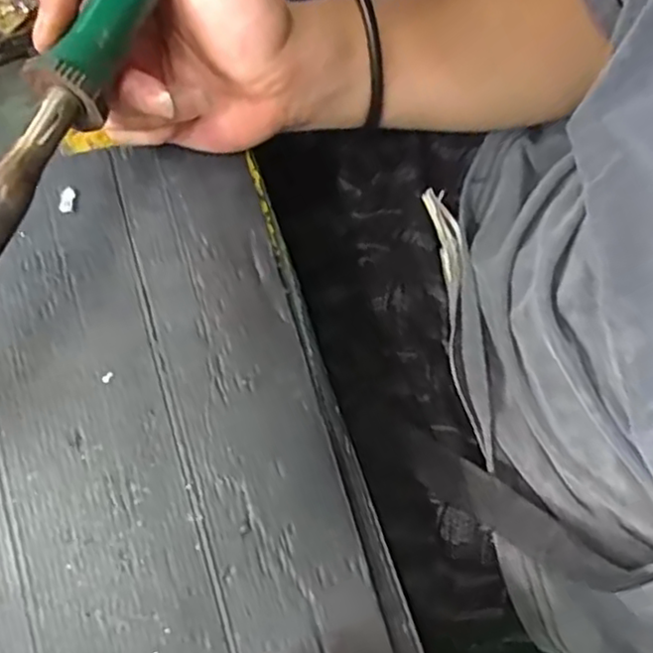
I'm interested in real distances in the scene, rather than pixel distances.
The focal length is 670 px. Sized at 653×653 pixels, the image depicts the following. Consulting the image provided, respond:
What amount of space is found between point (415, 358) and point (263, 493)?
140mm

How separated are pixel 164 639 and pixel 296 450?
0.10 meters

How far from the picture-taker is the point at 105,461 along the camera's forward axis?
29.0 centimetres

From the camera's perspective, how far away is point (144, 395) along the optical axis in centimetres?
30.0

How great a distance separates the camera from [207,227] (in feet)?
1.05

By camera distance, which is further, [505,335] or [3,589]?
[505,335]

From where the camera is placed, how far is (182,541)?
0.29m

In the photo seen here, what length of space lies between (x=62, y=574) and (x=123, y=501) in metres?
0.04

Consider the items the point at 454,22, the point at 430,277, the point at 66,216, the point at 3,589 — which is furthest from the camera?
the point at 430,277

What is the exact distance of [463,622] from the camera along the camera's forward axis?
15.46 inches

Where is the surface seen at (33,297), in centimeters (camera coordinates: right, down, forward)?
(-13.8, -1.4, 29.9)

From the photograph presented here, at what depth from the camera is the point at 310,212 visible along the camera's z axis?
47.3 centimetres

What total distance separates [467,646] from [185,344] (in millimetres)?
241

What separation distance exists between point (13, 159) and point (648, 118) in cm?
28.7

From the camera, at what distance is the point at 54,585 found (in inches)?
10.84

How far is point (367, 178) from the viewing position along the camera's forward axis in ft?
1.53

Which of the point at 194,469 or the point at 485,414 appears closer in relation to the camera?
the point at 194,469

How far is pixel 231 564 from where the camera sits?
0.29 meters

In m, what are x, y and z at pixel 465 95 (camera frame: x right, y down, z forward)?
(0.070, -0.122, 0.378)

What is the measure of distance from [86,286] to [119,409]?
2.35 inches

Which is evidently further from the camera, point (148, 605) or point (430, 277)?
point (430, 277)

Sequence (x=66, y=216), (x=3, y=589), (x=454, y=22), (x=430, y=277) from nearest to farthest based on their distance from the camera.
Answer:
1. (x=3, y=589)
2. (x=66, y=216)
3. (x=454, y=22)
4. (x=430, y=277)

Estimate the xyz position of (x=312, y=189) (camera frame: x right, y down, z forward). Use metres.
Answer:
(-0.013, -0.094, 0.472)
